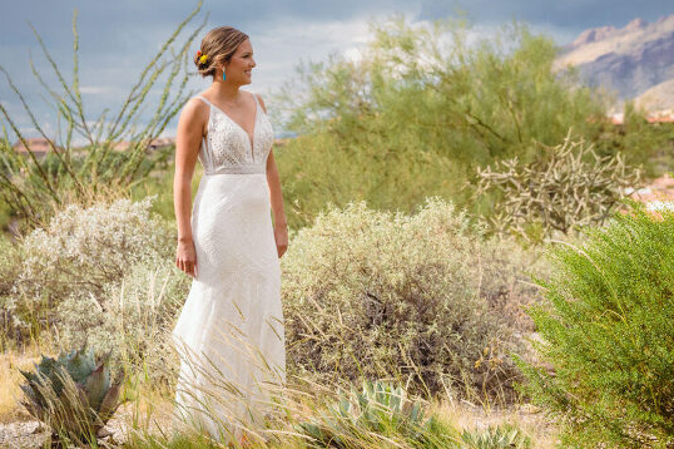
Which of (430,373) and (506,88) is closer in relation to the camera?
(430,373)

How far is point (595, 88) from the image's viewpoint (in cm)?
1396

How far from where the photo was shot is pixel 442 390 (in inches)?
187

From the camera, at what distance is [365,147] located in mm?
12536

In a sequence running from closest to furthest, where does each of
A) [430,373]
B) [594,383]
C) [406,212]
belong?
[594,383], [430,373], [406,212]

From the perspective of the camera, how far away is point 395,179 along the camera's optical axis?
9.35m

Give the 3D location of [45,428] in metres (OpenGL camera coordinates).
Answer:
(-1.42, -0.99, -3.97)

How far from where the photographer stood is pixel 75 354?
3729mm

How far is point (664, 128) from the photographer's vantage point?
14.9 metres

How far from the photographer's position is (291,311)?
5.18 m

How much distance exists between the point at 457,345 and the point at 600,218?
4.40 m

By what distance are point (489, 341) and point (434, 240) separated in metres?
0.88

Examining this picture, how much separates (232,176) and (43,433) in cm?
163

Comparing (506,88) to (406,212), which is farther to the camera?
(506,88)

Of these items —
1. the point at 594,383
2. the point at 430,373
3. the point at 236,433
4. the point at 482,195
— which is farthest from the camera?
the point at 482,195

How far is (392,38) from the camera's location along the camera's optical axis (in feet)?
46.0

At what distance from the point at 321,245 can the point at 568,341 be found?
2.56m

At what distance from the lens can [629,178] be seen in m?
10.1

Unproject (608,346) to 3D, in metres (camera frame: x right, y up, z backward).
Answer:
(0.97, -0.44, -2.77)

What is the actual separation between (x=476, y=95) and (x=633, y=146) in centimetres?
305

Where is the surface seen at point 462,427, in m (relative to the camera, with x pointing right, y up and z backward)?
(0.61, -0.98, -3.81)

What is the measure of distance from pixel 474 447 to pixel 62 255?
4798 millimetres

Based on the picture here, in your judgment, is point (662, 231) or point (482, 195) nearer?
point (662, 231)
